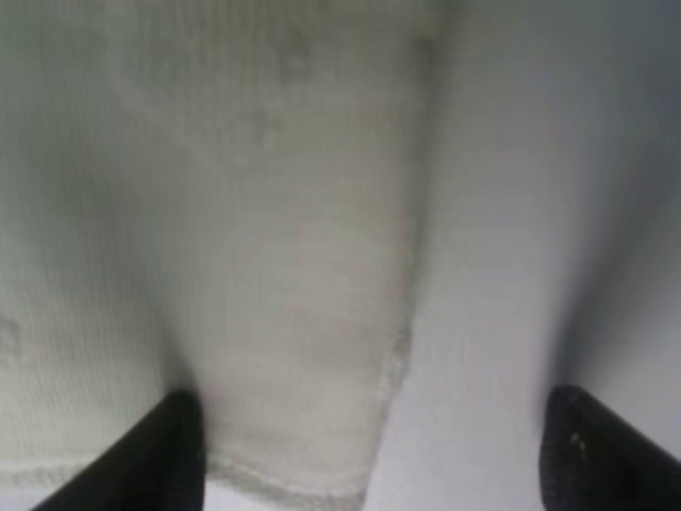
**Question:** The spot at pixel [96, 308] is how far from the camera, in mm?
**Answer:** The camera is 114 mm from the spot at pixel [96, 308].

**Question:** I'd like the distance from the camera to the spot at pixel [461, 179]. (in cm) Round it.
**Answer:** It's roughly 10 cm from the lens.

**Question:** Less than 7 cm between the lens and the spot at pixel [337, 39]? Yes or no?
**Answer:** No.

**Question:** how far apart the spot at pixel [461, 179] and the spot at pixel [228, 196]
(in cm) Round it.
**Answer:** Somewhere around 4 cm.

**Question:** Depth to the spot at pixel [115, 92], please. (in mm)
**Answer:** It's roughly 98 mm from the lens.

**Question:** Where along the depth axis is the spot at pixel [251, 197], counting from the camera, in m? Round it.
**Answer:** 0.11 m, roughly.

